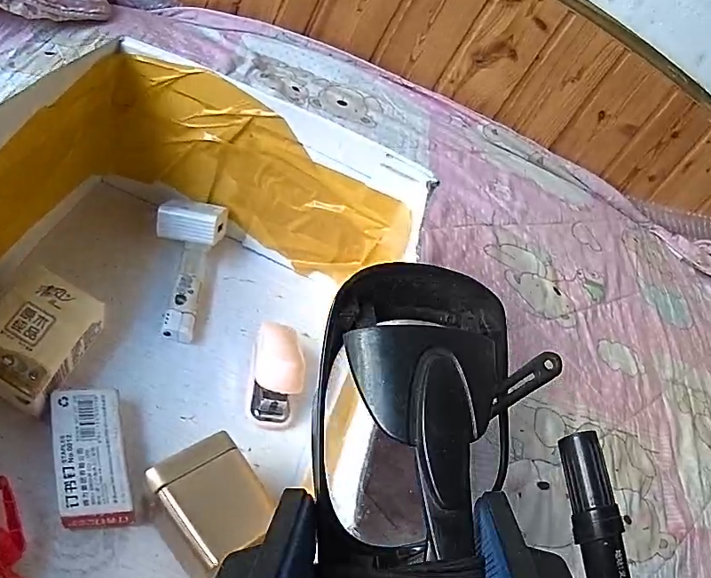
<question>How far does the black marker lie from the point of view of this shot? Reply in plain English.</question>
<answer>Relative to the camera, the black marker sits at a depth of 137 millimeters.</answer>
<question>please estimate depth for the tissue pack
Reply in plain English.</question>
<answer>Relative to the camera, the tissue pack sits at a depth of 254 millimeters.</answer>
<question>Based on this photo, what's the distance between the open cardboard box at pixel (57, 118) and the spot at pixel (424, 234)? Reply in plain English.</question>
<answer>A string stretched from the open cardboard box at pixel (57, 118) to the spot at pixel (424, 234) would measure 325 millimeters.</answer>
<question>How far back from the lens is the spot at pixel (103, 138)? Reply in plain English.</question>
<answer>The depth of the spot at pixel (103, 138) is 344 millimeters.</answer>
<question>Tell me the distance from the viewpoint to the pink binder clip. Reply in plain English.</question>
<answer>I'd need a view that shows the pink binder clip, and this one doesn't.</answer>
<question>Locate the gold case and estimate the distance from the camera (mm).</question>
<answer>(208, 504), 217 millimeters</answer>
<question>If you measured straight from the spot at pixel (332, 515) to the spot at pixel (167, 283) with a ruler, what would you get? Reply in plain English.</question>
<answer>As the crow flies, the spot at pixel (332, 515) to the spot at pixel (167, 283) is 266 millimeters.</answer>
